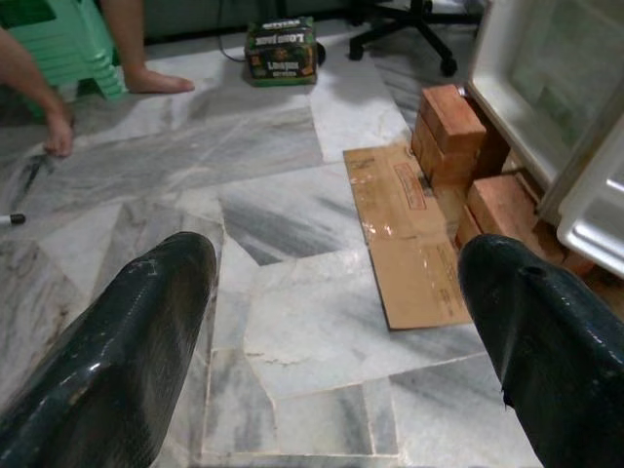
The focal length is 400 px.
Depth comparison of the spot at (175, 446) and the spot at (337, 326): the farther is the spot at (337, 326).
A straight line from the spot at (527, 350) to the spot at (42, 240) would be 1266 millimetres long.
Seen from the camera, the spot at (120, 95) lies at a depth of 1480 millimetres.
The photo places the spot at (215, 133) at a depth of 1304 millimetres.
